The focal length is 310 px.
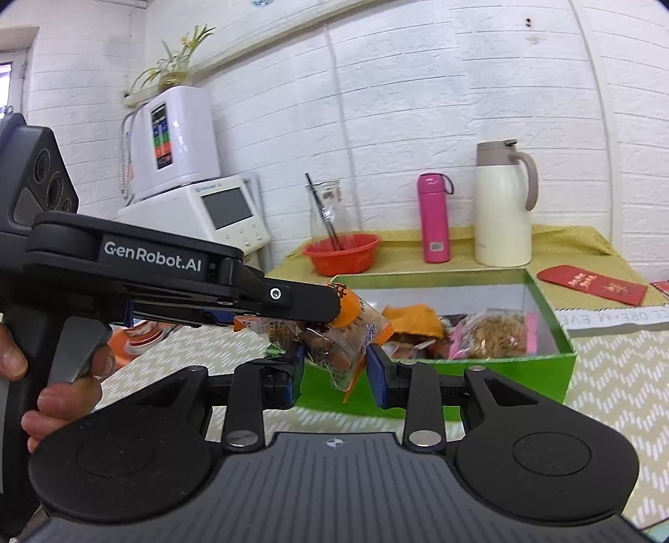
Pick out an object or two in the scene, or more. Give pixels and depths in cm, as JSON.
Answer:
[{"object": "green box", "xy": [547, 359], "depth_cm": 19.0}]

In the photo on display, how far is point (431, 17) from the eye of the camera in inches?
21.32

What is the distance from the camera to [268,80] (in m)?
0.754

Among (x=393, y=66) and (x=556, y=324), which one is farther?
(x=393, y=66)

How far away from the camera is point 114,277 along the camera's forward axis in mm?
72

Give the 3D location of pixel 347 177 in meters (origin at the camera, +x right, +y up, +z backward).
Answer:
(0.030, 0.239, -0.770)

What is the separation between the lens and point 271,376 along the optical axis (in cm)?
9.3

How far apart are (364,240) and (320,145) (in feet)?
0.910

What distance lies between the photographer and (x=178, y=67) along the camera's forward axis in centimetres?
69.0

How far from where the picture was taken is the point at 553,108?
1.686ft

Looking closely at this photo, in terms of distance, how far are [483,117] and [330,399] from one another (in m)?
0.665

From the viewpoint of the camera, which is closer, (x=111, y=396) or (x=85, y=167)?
(x=111, y=396)

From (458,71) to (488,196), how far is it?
0.315m

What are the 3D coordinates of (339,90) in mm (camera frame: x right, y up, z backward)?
(10, 460, -697)

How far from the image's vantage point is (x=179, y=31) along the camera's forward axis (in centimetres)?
79.3

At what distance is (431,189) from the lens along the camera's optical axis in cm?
63.2

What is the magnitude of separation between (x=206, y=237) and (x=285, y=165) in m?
0.299

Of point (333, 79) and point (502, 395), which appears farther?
point (333, 79)
